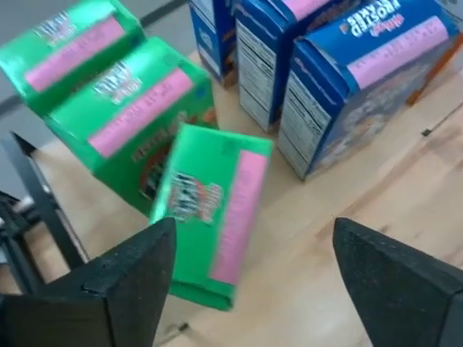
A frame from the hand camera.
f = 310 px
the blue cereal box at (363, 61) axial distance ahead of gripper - 5.6 cm
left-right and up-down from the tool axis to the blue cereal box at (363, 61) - 5.2 cm to the right; 5.6 cm up
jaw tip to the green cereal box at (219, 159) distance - 3.6 cm
